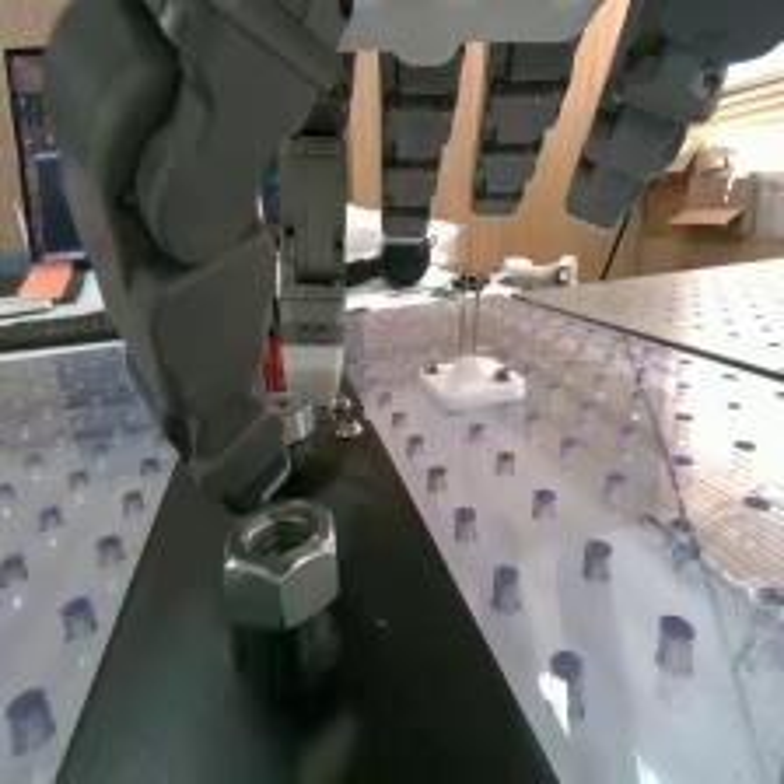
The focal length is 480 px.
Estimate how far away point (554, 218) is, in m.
2.824
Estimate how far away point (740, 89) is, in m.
2.615
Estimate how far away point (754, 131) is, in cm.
253.3
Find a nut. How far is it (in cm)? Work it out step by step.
Location: (281, 561)
Endpoints: (225, 567), (337, 567)
Size in the image = 337 − 225 = 112 px
Actual size ≈ 1.8 cm
Distance from the camera = focal length × actual size ÷ size in the image = 480 × 1.8 ÷ 112 = 7.7 cm
